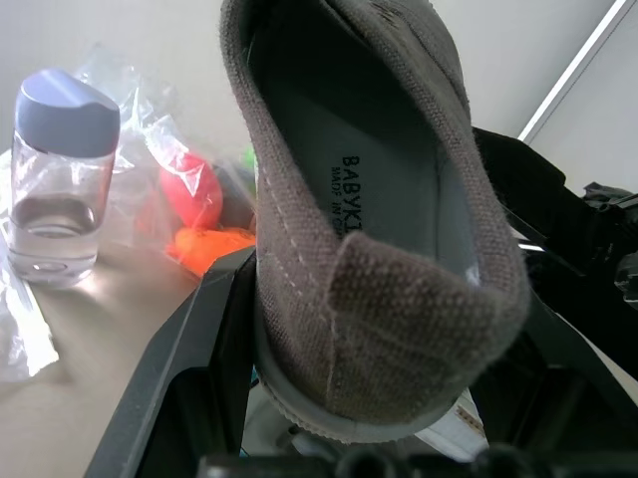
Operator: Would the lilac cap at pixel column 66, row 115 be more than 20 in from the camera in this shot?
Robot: no
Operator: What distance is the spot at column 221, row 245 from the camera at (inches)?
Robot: around 13.8 in
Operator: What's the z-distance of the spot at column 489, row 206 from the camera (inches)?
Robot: around 2.4 in
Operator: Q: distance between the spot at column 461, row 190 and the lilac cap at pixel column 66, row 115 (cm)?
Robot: around 27.8 cm
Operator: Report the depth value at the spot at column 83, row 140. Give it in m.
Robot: around 0.269 m
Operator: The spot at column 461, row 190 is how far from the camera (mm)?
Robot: around 68 mm
